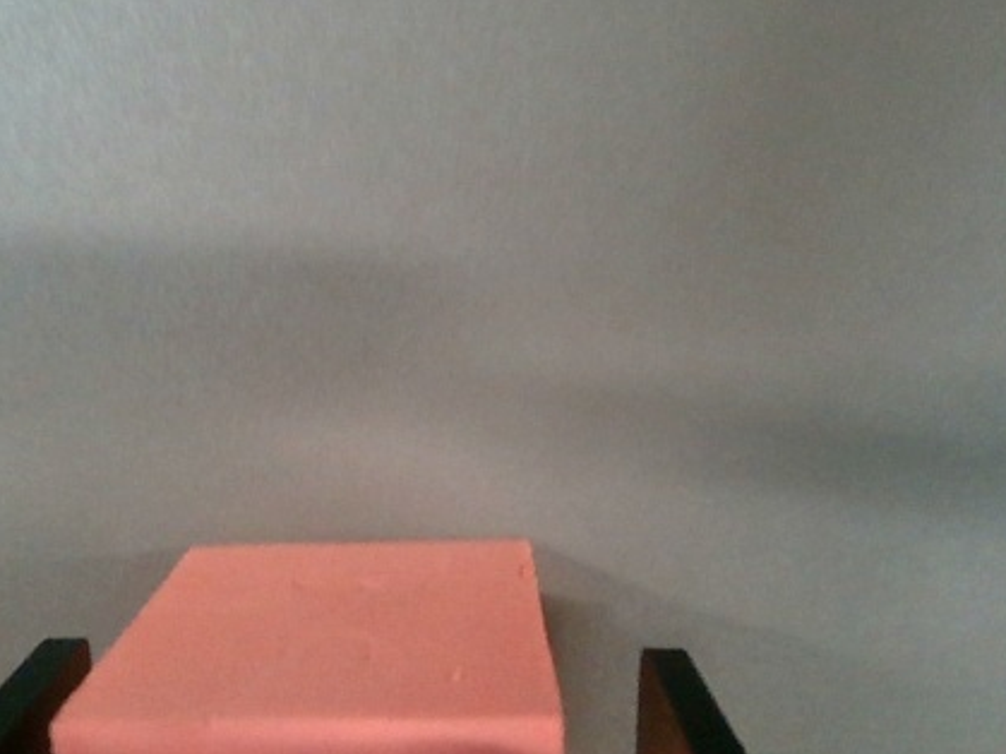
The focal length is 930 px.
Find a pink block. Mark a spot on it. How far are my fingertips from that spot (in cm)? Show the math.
Where the fingertips would meet: at (366, 693), depth ≈ 16.4 cm
Pink block: at (318, 726), depth ≈ 10.7 cm
Ahead = object depth − fingertip depth = 10.7 − 16.4 = -5.7 cm
Right of the fingertips ≈ -0.2 cm
Down from the fingertips ≈ -1.8 cm
Total distance = √(ahead² + right² + down²) = √((-5.7)² + (-0.2)² + (-1.8)²) = 6.0 cm
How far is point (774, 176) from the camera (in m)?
0.152
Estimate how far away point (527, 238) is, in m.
0.155
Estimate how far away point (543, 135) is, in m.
0.152
